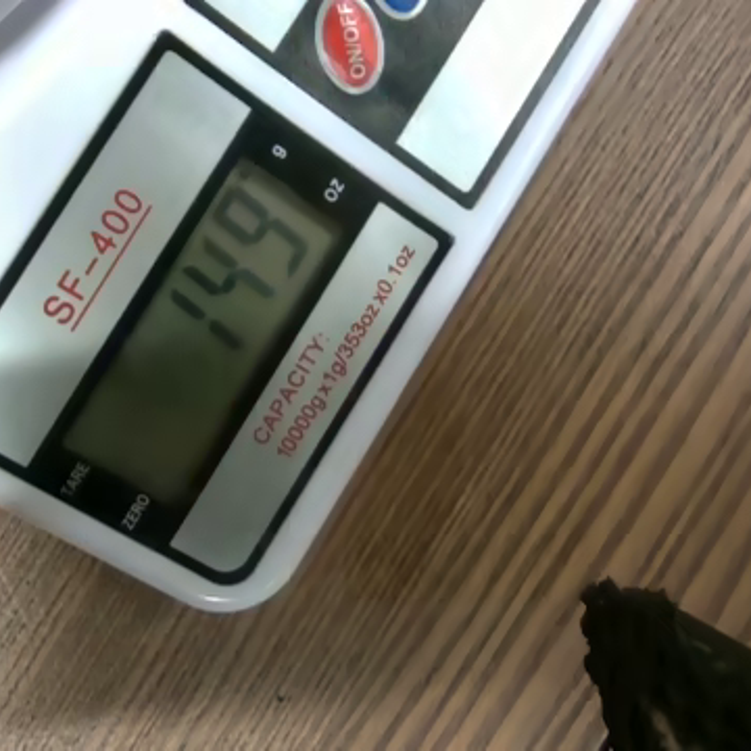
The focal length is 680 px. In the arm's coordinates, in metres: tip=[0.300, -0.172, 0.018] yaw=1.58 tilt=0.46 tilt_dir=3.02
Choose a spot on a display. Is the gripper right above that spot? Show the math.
Display: pixel (149, 426)
Going straight down, the gripper lands at: (281, 586)
Error right in the picture: about -0.021 m
Error up in the picture: about 0.026 m
Picture right, in the arm's axes = (cos(yaw), sin(yaw)) = (cos(1.58), sin(1.58)) = (-0.009, 1.000)
Picture up, in the arm's axes = (-sin(yaw), cos(yaw)) = (-1.000, -0.009)
Move = error right * picture right + error up * picture up = -0.021 * (-0.009, 1.000) + 0.026 * (-1.000, -0.009) = (-0.026, -0.021) m
Goal = tip + move = (0.300, -0.172) + (-0.026, -0.021) = (0.274, -0.193) m
Length of the move = sqrt((-0.026)^2 + (-0.021)^2) = 0.033 m
Lined up (within 0.02 m)? 0.033 >= 0.02, so no
